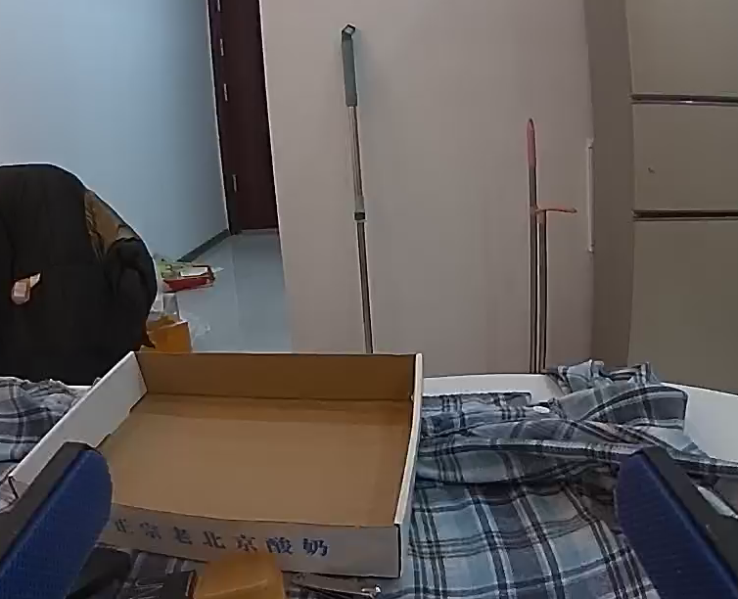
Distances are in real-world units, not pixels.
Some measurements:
### Between pixel <726, 194> and pixel <516, 286>, how far is it?
Looks like 73 cm.

### For this photo, is pixel <713, 373> or pixel <516, 286> closer to the camera?
Pixel <713, 373>, it seems.

### What is the depth value of pixel <365, 195>?
Roughly 174 cm from the viewpoint.

